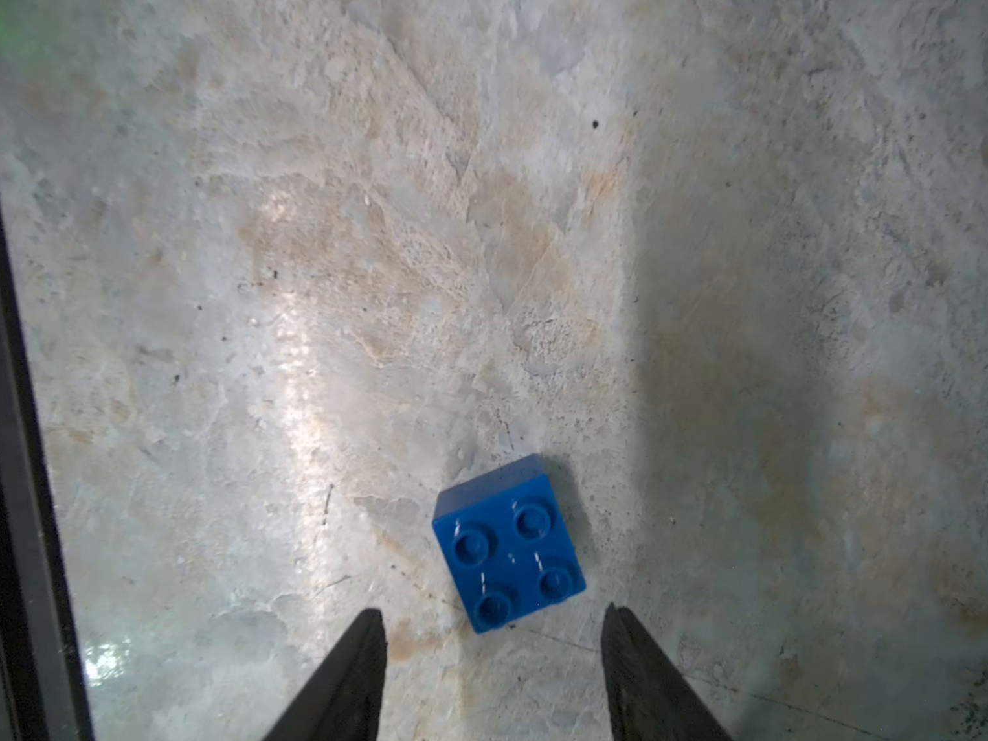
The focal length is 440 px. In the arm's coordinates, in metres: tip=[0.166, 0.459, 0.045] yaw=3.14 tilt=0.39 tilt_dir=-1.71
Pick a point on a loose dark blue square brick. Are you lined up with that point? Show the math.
Loose dark blue square brick: pixel (507, 545)
Spot straight below the gripper: (480, 592)
Error right in the picture ≈ 0.007 m
Error up in the picture ≈ 0.011 m
Picture right, in the arm's axes = (cos(yaw), sin(yaw)) = (cos(3.14), sin(3.14)) = (-1.000, 0.002)
Picture up, in the arm's axes = (-sin(yaw), cos(yaw)) = (-0.002, -1.000)
Move = error right × picture right + error up × picture up = 0.007 × (-1.000, 0.002) + 0.011 × (-0.002, -1.000) = (-0.007, -0.011) m
Goal = tip + move = (0.166, 0.459) + (-0.007, -0.011) = (0.159, 0.448) m
Length of the move = √((-0.007)² + (-0.011)²) = 0.013 m
Lined up (within 0.02 m)? 0.013 < 0.02, so yes
